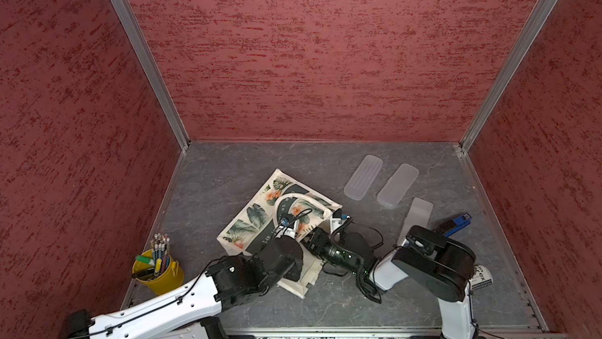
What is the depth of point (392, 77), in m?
1.025
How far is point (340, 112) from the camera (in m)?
1.141
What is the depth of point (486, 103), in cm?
108.1
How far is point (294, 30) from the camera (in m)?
0.891
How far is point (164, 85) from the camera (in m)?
1.047
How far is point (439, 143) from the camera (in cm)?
123.8
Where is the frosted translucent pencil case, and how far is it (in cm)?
(394, 191), 107.6 cm
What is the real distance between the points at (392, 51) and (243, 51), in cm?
47.9
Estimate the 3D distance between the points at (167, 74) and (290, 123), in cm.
47.3
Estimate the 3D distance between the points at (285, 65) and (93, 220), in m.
0.712
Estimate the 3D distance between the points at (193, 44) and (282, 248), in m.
0.742
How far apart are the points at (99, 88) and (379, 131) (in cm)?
95.4
